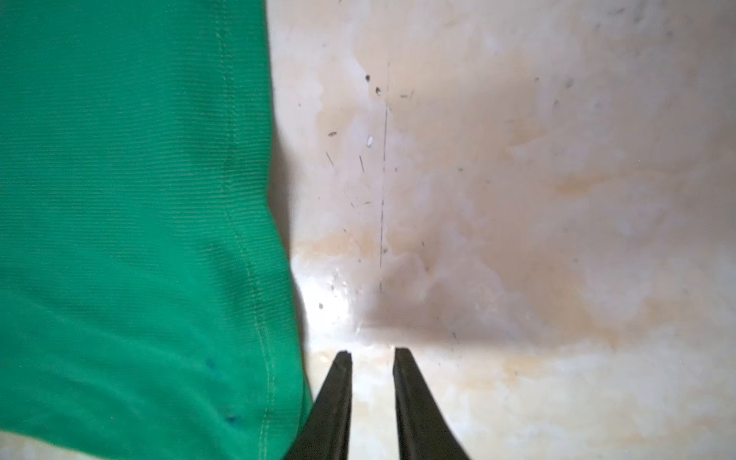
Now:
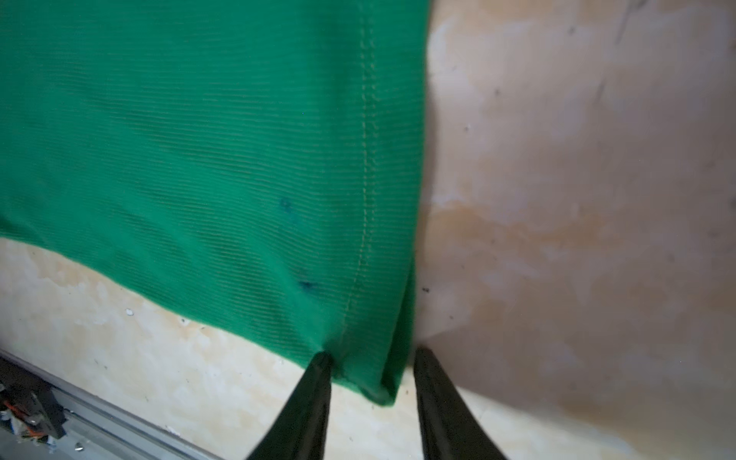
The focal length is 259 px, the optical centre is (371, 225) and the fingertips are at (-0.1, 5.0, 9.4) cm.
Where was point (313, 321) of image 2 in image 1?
[239, 445]
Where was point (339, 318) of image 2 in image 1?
[257, 440]
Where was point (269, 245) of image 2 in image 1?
[200, 392]
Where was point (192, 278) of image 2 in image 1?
[134, 428]
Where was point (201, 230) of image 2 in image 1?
[141, 386]
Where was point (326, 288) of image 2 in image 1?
[246, 419]
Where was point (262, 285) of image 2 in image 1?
[196, 424]
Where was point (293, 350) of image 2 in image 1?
out of view
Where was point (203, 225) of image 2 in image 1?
[143, 382]
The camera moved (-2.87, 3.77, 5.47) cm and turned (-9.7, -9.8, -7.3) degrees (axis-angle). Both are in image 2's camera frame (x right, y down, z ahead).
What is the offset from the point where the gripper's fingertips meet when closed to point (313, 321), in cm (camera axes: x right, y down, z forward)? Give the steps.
In image 1: (239, 445)
Lens distortion: small, but non-square pixels can throw off triangulation
Depth by eye ~ 9.4 cm
Right of the camera ~ -2.1 cm
Down from the camera ~ 3.3 cm
From the fingertips = (right, down, depth) - fingertips = (-2.1, 3.3, 9.4) - (-0.1, 5.0, 9.4) = (-2.0, -1.7, 0.0) cm
Would the fingertips close on that exact spot? maybe
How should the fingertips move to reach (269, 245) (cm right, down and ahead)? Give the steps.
In image 1: (200, 392)
Lens distortion: small, but non-square pixels can throw off triangulation
Depth by eye ~ 8.9 cm
Right of the camera = (x - centre x) * depth / focal length = (269 - 371) * 8.9 / 259 = -3.5 cm
Down from the camera = (y - centre y) * depth / focal length = (245 - 225) * 8.9 / 259 = 0.7 cm
From the fingertips = (right, down, depth) - fingertips = (-3.5, 0.7, 8.9) - (-0.1, 5.0, 9.4) = (-3.4, -4.3, -0.5) cm
Would the fingertips close on that exact spot? no
